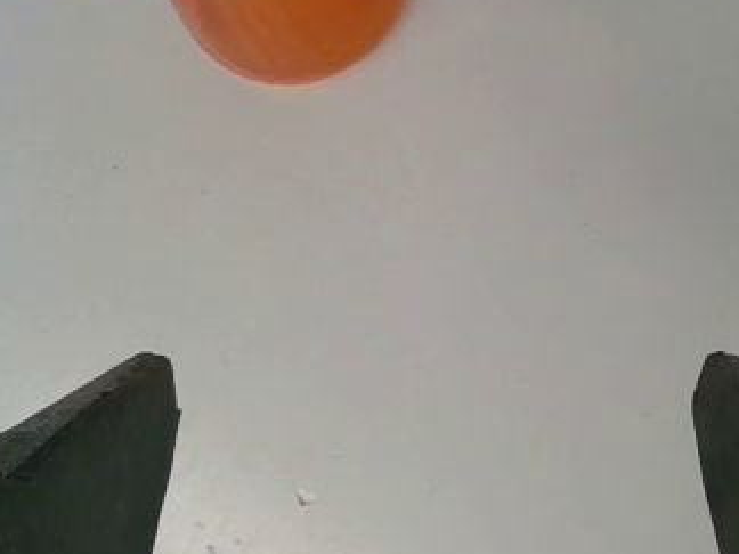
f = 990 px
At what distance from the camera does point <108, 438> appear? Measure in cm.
12.0 cm
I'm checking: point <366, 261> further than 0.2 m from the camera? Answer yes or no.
yes
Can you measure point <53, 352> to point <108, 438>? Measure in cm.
27.1 cm
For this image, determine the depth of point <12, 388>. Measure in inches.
14.9 in
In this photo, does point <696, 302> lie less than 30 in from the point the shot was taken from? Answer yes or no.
yes
